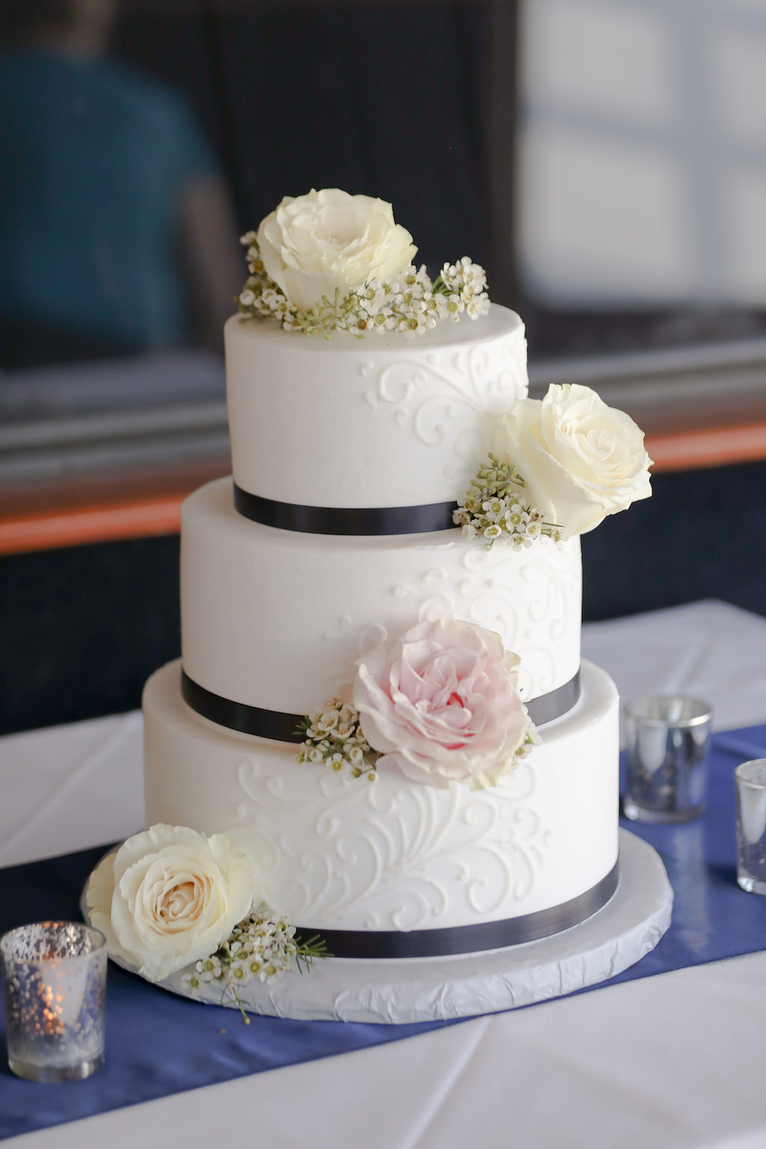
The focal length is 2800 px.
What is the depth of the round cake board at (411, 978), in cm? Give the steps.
Edge pixels: (88, 923), (672, 904)
Actual size ~ 27.6 cm
Size in the image = sqrt((672 - 88)**2 + (923 - 904)**2) = 584 px
Depth = focal length * actual size / size in the image = 2800 * 27.6 / 584 = 132.3 cm
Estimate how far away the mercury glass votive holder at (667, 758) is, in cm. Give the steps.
Edge pixels: (667, 694), (667, 822)
Actual size ~ 7.0 cm
Size in the image = 822 - 694 = 128 px
Depth = focal length * actual size / size in the image = 2800 * 7.0 / 128 = 153.1 cm
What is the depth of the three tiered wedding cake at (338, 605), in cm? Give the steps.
Edge pixels: (364, 194), (364, 1020)
Actual size ~ 39.3 cm
Size in the image = 1020 - 194 = 826 px
Depth = focal length * actual size / size in the image = 2800 * 39.3 / 826 = 133.2 cm
